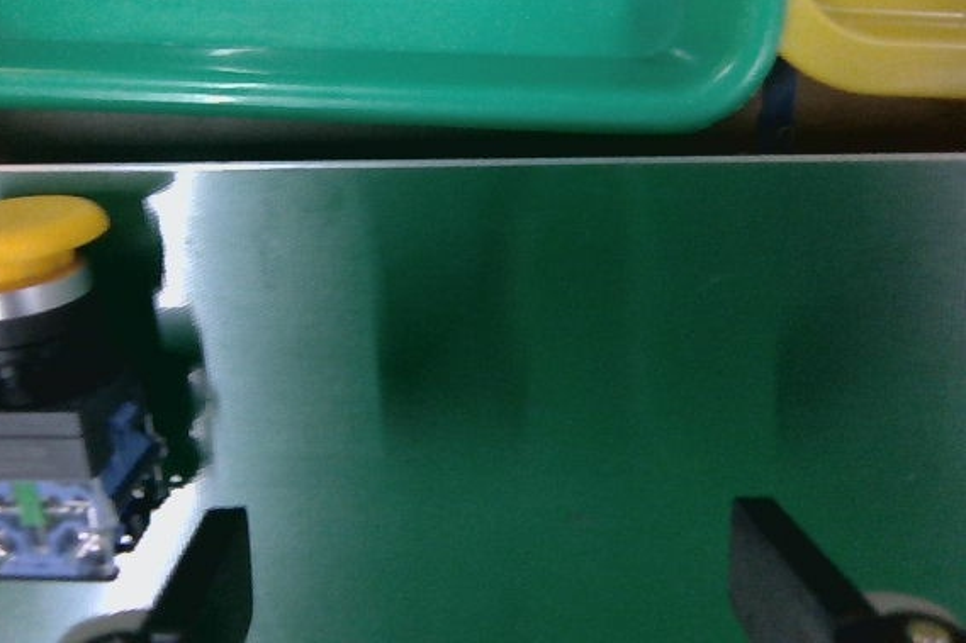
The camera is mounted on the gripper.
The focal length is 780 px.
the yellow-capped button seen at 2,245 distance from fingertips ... 11.0 cm
